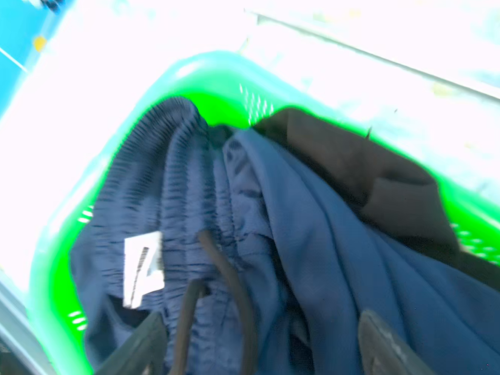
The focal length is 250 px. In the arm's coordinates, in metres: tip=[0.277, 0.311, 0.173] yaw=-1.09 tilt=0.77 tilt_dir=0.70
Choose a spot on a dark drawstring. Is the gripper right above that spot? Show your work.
Dark drawstring: at (243, 312)
Where the gripper would land: (267, 311)
Offset right in the picture ≈ -0.010 m
Offset up in the picture ≈ 0.000 m
Picture right, in the arm's axes = (cos(yaw), sin(yaw)) = (cos(-1.09), sin(-1.09)) = (0.462, -0.887)
Picture up, in the arm's axes = (-sin(yaw), cos(yaw)) = (0.887, 0.462)
Move = offset right · picture right + offset up · picture up = -0.010 · (0.462, -0.887) + 0.000 · (0.887, 0.462) = (-0.005, 0.009) m
Goal = tip + move = (0.277, 0.311) + (-0.005, 0.009) = (0.272, 0.320) m
Length of the move = √((-0.005)² + 0.009²) = 0.010 m
Lined up (within 0.02 m)? 0.010 < 0.02, so yes
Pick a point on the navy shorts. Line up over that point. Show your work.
Navy shorts: at (368, 254)
Where the gripper would land: (267, 311)
Offset right in the picture ≈ 0.049 m
Offset up in the picture ≈ 0.024 m
Picture right, in the arm's axes = (cos(yaw), sin(yaw)) = (cos(-1.09), sin(-1.09)) = (0.462, -0.887)
Picture up, in the arm's axes = (-sin(yaw), cos(yaw)) = (0.887, 0.462)
Move = offset right · picture right + offset up · picture up = 0.049 · (0.462, -0.887) + 0.024 · (0.887, 0.462) = (0.044, -0.032) m
Goal = tip + move = (0.277, 0.311) + (0.044, -0.032) = (0.321, 0.279) m
Length of the move = √(0.044² + (-0.032)²) = 0.054 m
Lined up before the move (within 0.02 m)? 0.054 ≥ 0.02, so no
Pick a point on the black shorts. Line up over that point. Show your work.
Black shorts: at (368, 171)
Where the gripper would land: (267, 311)
Offset right in the picture ≈ 0.058 m
Offset up in the picture ≈ 0.071 m
Picture right, in the arm's axes = (cos(yaw), sin(yaw)) = (cos(-1.09), sin(-1.09)) = (0.462, -0.887)
Picture up, in the arm's axes = (-sin(yaw), cos(yaw)) = (0.887, 0.462)
Move = offset right · picture right + offset up · picture up = 0.058 · (0.462, -0.887) + 0.071 · (0.887, 0.462) = (0.090, -0.019) m
Goal = tip + move = (0.277, 0.311) + (0.090, -0.019) = (0.367, 0.292) m
Length of the move = √(0.090² + (-0.019)²) = 0.092 m
Lined up before the move (within 0.02 m)? 0.092 ≥ 0.02, so no
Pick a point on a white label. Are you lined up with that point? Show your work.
White label: at (144, 269)
Where the gripper would land: (267, 311)
Offset right in the picture ≈ -0.069 m
Offset up in the picture ≈ 0.017 m
Picture right, in the arm's axes = (cos(yaw), sin(yaw)) = (cos(-1.09), sin(-1.09)) = (0.462, -0.887)
Picture up, in the arm's axes = (-sin(yaw), cos(yaw)) = (0.887, 0.462)
Move = offset right · picture right + offset up · picture up = -0.069 · (0.462, -0.887) + 0.017 · (0.887, 0.462) = (-0.017, 0.069) m
Goal = tip + move = (0.277, 0.311) + (-0.017, 0.069) = (0.260, 0.380) m
Length of the move = √((-0.017)² + 0.069²) = 0.071 m
Lined up (within 0.02 m)? 0.071 ≥ 0.02, so no
